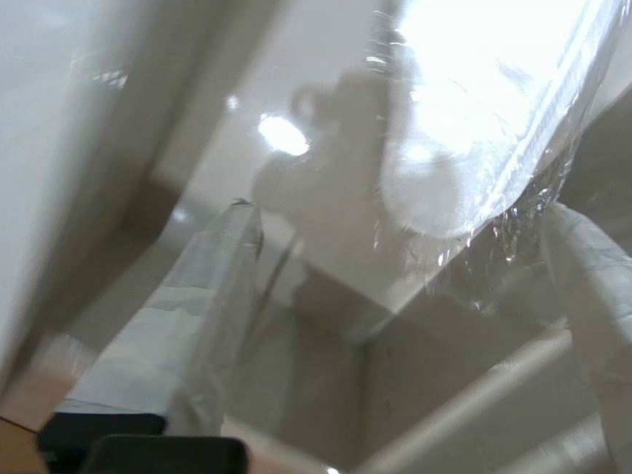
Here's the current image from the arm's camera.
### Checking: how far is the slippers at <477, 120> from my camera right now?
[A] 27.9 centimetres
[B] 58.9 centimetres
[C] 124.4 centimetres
A

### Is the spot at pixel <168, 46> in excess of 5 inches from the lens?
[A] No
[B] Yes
B

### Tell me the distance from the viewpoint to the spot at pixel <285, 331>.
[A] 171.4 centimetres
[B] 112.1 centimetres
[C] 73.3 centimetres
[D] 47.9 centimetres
D

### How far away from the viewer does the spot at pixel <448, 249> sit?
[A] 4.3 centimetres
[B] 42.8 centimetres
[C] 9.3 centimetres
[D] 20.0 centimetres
B

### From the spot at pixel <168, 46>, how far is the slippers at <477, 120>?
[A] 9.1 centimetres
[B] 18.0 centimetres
B

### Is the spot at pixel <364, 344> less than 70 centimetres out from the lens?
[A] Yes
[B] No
A

